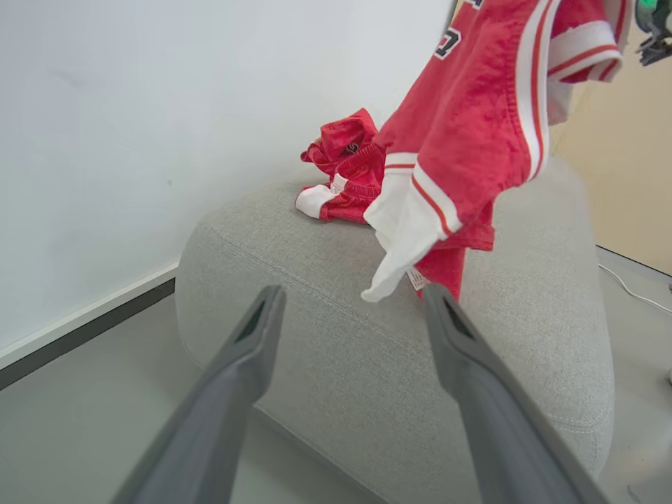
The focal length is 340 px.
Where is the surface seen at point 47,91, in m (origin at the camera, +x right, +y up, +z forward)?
(-0.361, 0.202, 0.431)

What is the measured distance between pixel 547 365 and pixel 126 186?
0.652 meters

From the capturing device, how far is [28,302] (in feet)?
1.691

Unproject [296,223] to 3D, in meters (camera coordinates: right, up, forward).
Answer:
(-0.049, 0.035, 0.433)

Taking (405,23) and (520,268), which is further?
(405,23)

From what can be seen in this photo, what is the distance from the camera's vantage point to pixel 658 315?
1.039 metres

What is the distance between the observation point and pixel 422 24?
1207 millimetres

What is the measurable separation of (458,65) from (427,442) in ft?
1.094

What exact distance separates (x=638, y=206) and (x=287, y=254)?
1.450 metres

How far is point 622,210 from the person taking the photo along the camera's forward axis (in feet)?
4.099

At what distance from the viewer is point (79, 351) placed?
0.607 meters

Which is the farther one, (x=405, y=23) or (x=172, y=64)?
(x=405, y=23)

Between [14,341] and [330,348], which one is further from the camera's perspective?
[14,341]

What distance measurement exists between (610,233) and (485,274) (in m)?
1.278

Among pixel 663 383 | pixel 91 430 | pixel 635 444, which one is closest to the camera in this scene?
pixel 91 430

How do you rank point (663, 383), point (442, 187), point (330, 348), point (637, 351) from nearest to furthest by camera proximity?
point (442, 187)
point (330, 348)
point (663, 383)
point (637, 351)

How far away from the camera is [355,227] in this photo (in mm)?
437

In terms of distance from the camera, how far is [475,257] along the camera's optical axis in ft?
1.392

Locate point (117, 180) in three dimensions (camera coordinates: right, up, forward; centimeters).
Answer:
(-35.2, 11.5, 56.1)

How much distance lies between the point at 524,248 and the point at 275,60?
0.617 m

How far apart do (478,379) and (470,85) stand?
18.4cm

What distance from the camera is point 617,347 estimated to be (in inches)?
34.52

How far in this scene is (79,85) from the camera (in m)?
0.459
